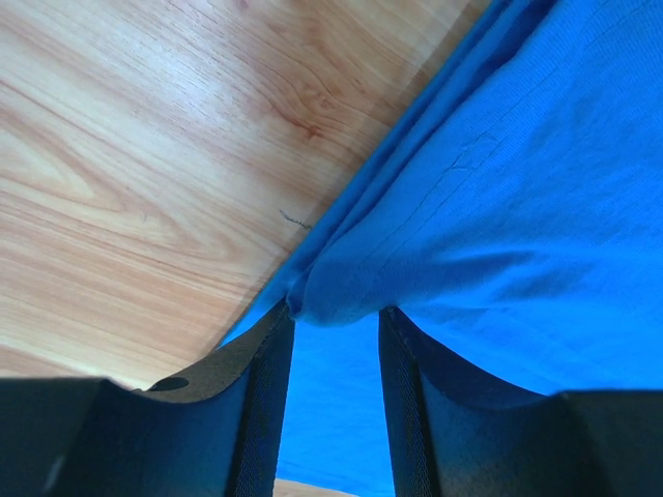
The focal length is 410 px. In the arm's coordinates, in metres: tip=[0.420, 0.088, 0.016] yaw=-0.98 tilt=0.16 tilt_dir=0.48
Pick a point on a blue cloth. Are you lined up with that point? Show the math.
Blue cloth: pixel (502, 216)
Spot straight below the gripper: (335, 307)
Offset right in the image ≈ 0.050 m
Offset up in the image ≈ 0.041 m
Image right, in the arm's axes = (cos(yaw), sin(yaw)) = (cos(-0.98), sin(-0.98)) = (0.557, -0.830)
Image up, in the arm's axes = (-sin(yaw), cos(yaw)) = (0.830, 0.557)
Move = offset right × image right + offset up × image up = 0.050 × (0.557, -0.830) + 0.041 × (0.830, 0.557) = (0.062, -0.019) m
Target = tip + move = (0.420, 0.088) + (0.062, -0.019) = (0.482, 0.069) m
Length of the move = √(0.062² + (-0.019)²) = 0.065 m
Lined up (within 0.02 m)? 0.065 ≥ 0.02, so no
